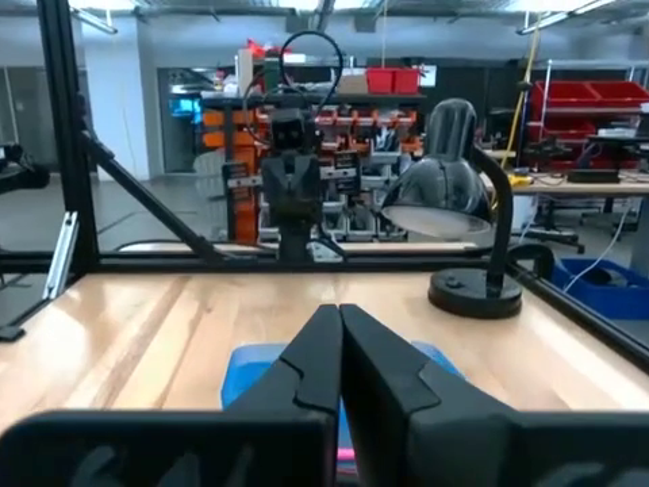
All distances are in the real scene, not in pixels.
Euclidean distance the spot at pixel (x=415, y=376) to the spot at pixel (x=241, y=119):
2456 mm.
measured depth of the spot at pixel (x=625, y=121):
3573 mm.
the spot at pixel (x=37, y=309) depth:
569 mm.
camera range to the spot at pixel (x=241, y=119):
2376 mm.
3D distance between the spot at pixel (x=37, y=309) and the spot at pixel (x=587, y=102):
4054 mm.
